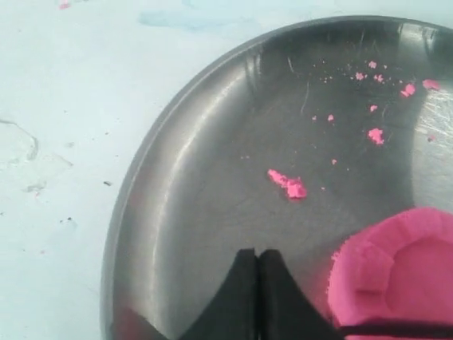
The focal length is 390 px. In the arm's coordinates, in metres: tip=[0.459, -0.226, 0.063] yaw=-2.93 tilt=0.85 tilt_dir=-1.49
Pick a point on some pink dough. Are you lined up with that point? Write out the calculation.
Pink dough: at (294, 187)
Spot straight below the gripper: (242, 301)
Offset right in the image ≈ 0.022 m
Offset up in the image ≈ 0.050 m
Image right, in the arm's axes = (cos(yaw), sin(yaw)) = (cos(-2.93), sin(-2.93)) = (-0.978, -0.210)
Image up, in the arm's axes = (-sin(yaw), cos(yaw)) = (0.210, -0.978)
Move = offset right · image right + offset up · image up = 0.022 · (-0.978, -0.210) + 0.050 · (0.210, -0.978) = (-0.011, -0.054) m
New position = tip + move = (0.459, -0.226) + (-0.011, -0.054) = (0.448, -0.280) m
Distance to move = √((-0.011)² + (-0.054)²) = 0.055 m
Lined up (within 0.02 m)? 0.055 ≥ 0.02, so no
